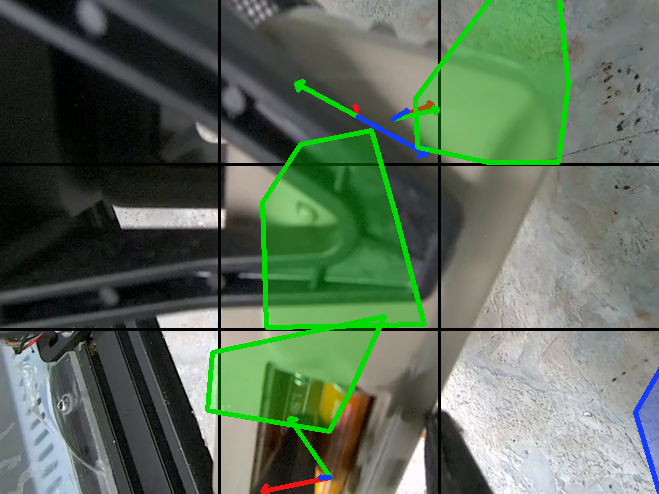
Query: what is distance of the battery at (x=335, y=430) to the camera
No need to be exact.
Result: approximately 3 inches
